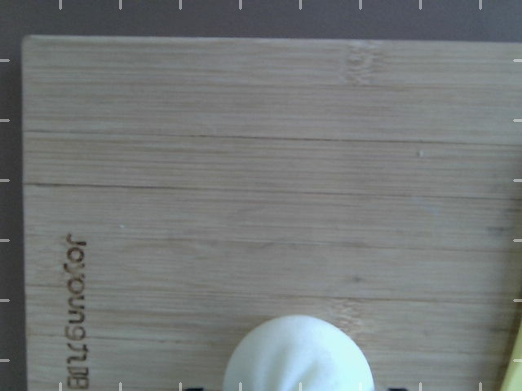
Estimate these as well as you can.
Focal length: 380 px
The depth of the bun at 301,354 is 5.6 inches.
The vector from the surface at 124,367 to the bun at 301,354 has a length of 3.2 inches.
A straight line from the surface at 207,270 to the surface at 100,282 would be 1.9 inches long.
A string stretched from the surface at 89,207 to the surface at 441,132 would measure 6.0 inches.
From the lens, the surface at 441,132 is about 6.1 inches away.
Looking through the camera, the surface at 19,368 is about 7.3 inches away.
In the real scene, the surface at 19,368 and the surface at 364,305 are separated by 6.7 inches, point to point.
